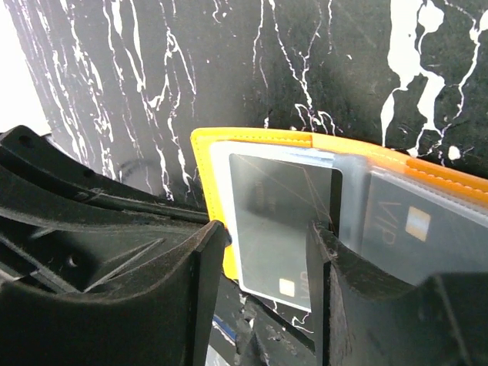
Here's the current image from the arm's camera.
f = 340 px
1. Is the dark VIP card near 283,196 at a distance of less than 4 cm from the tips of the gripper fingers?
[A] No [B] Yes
[B] Yes
